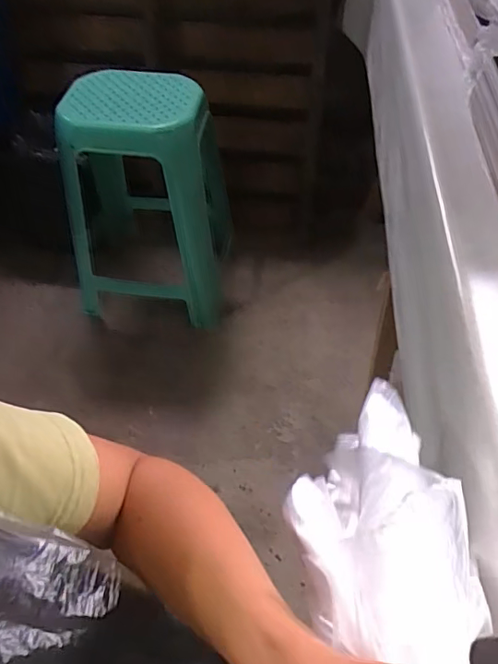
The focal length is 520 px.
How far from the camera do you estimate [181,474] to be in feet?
1.139

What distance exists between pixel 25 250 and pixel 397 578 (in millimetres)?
1622

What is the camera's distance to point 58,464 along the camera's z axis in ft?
0.964

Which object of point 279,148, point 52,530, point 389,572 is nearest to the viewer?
point 389,572

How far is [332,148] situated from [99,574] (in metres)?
1.561

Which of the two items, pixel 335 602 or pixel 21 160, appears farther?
pixel 21 160

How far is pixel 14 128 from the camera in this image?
141.0cm

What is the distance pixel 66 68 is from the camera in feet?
5.137

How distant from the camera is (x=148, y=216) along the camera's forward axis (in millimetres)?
1784

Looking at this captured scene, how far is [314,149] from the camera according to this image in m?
1.660

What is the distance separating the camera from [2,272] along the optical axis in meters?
1.601

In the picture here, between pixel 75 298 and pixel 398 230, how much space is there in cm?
101.6

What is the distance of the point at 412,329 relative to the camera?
714 millimetres

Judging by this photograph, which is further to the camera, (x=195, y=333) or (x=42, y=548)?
(x=195, y=333)

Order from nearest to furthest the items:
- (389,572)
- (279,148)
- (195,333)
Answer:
(389,572), (195,333), (279,148)

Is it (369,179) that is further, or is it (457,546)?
(369,179)

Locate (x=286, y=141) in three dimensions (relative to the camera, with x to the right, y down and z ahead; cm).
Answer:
(11.7, -59.8, 164.6)

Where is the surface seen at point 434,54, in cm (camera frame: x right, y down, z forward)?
(32.9, -49.0, 92.8)

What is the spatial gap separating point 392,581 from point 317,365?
1138 millimetres

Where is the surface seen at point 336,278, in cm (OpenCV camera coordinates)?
(26.4, -16.1, 159.0)

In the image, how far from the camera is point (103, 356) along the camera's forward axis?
4.673 ft

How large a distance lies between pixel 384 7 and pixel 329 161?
1.978ft

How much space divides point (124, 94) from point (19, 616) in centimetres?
112.7
